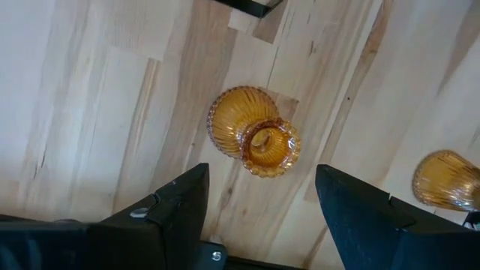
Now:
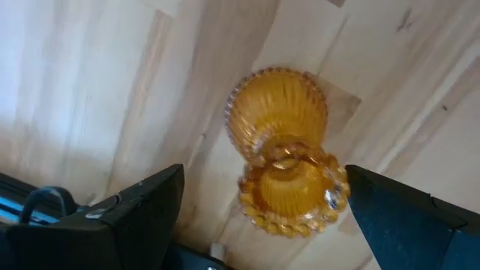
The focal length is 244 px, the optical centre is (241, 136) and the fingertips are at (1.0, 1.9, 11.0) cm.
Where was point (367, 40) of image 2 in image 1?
[293, 62]
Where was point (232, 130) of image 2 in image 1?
[216, 135]
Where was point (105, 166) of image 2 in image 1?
[110, 187]
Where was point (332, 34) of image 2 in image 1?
[271, 61]
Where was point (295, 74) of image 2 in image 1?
[252, 89]
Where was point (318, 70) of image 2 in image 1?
[266, 85]
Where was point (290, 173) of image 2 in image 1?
[265, 147]
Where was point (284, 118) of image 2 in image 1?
[252, 117]
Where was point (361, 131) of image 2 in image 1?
[303, 121]
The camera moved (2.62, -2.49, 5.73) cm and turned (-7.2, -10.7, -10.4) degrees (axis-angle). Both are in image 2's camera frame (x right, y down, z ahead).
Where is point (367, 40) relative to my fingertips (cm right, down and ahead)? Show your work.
Same point in image 1: (293, 62)
Lens distortion: small
Without the rotation = (293, 62) rotated by (7.2, 10.7, 10.4) degrees = (364, 37)
Parallax in x = 364 - 367 = -3 px, too small to triangulate
Estimated depth ~ 14.6 cm
Right of the camera ~ 7.6 cm
Down from the camera ~ -5.9 cm
From the fingertips = (right, down, depth) - fingertips = (7.6, -5.9, 14.6) - (1.0, 1.9, 11.0) = (6.6, -7.8, 3.6) cm
Would the fingertips close on that exact spot? no
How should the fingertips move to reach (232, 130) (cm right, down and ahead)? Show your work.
Same point in image 1: (216, 135)
Lens distortion: small
Without the rotation = (216, 135) rotated by (7.2, 10.7, 10.4) degrees = (265, 104)
Parallax in x = 265 - 232 = 33 px
Pixels from centre = 265 - 241 = 24 px
Depth = (focal length * move right - pixels from centre * move ahead) / parallax = (244 * 2.62 - 24 * 5.73) / 33 = (639.28 - 137.52) / 33 = 501.76 / 33 = 15.2 cm
Right of the camera = (x - centre x) * depth / focal length = (232 - 241) * 15.2 / 244 = -0.6 cm
Down from the camera = (y - centre y) * depth / focal length = (130 - 136) * 15.2 / 244 = -0.4 cm
From the fingertips = (right, down, depth) - fingertips = (-0.6, -0.4, 15.2) - (1.0, 1.9, 11.0) = (-1.6, -2.3, 4.2) cm
Would the fingertips close on that exact spot? no
